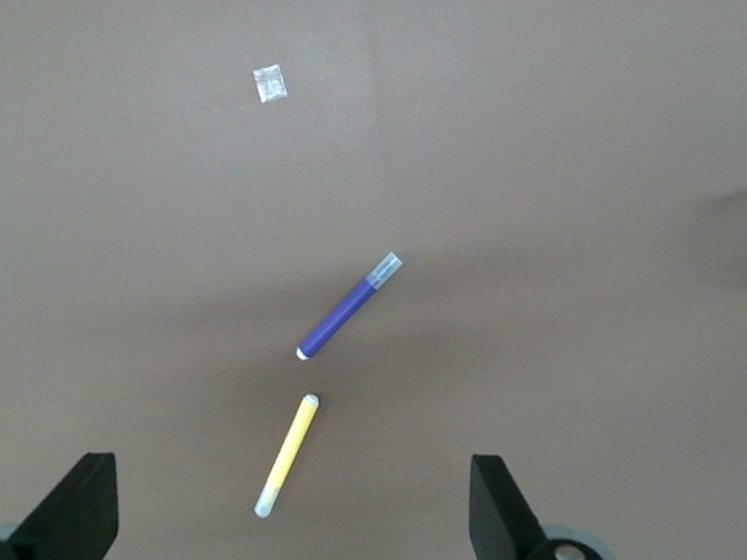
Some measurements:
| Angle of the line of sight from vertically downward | 12 degrees |
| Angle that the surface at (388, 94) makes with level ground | 0 degrees |
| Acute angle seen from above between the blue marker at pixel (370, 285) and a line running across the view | 45 degrees |
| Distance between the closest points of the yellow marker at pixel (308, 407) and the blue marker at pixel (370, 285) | 36 mm |
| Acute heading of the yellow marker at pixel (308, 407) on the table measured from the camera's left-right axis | 66 degrees |
